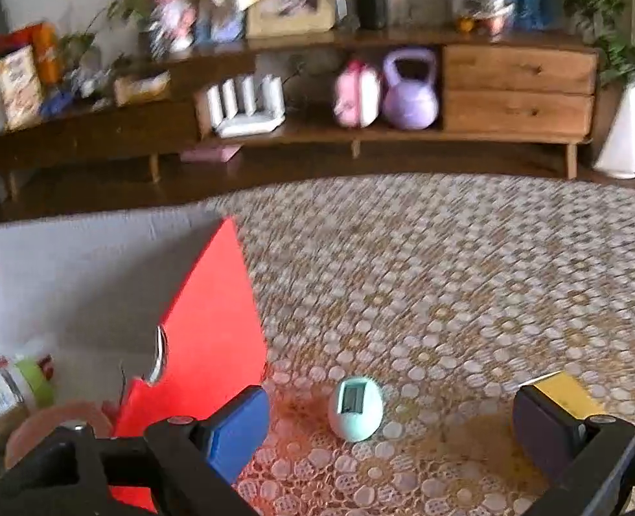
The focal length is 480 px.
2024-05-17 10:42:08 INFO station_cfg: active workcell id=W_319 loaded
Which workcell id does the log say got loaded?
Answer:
The log shows workcell id W_319 was loaded.
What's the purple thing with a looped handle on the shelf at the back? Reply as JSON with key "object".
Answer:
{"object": "kettlebell"}
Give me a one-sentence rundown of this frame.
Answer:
Gripper fingers reach over a lace-covered surface with a small mint-green egg-shaped gadget between them, an open red box at left, and a low wooden cabinet in the background.
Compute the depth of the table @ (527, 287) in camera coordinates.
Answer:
Somewhere near 34.1 centimeters.
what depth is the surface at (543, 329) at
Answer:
I'd say 30.3 centimeters.
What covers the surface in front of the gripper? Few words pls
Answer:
a lacy, floral-patterned tablecloth
